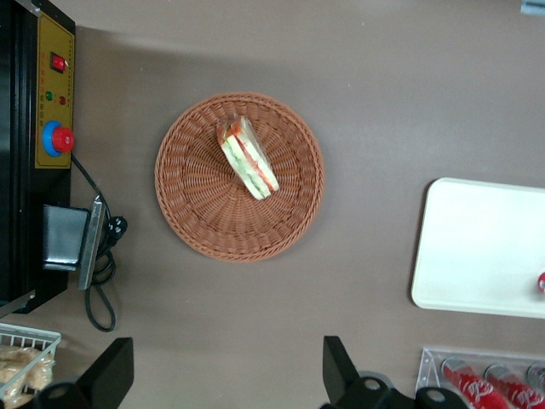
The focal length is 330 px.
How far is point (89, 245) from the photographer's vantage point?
55.2 cm

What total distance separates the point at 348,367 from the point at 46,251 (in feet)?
1.943

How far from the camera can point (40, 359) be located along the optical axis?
0.587 metres

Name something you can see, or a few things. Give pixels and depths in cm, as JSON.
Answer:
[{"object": "sandwich", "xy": [247, 158], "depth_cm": 52.4}, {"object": "basket", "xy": [204, 213], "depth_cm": 61.3}]

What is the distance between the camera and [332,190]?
63.9 cm

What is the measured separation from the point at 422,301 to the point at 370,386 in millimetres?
643

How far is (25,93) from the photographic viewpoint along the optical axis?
0.461 metres

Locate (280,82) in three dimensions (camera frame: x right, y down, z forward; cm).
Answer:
(1.1, -23.5, 61.2)

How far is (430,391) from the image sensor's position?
9.9cm

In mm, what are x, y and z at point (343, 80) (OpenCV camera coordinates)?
(129, -241, 619)

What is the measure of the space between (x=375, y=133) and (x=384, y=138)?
2.0 centimetres

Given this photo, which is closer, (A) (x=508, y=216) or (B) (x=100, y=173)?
(B) (x=100, y=173)

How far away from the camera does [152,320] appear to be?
0.645m

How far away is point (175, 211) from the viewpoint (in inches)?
23.19

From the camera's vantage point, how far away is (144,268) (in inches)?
24.93

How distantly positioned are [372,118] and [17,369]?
79.0 cm

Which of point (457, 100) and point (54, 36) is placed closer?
point (54, 36)
